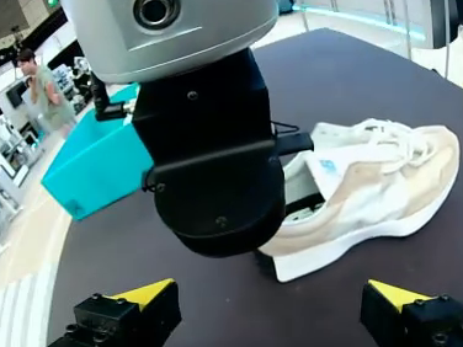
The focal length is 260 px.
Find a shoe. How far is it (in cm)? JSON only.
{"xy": [373, 192], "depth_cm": 23.5}
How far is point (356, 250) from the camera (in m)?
0.284
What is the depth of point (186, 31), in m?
0.071
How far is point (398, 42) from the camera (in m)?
2.623
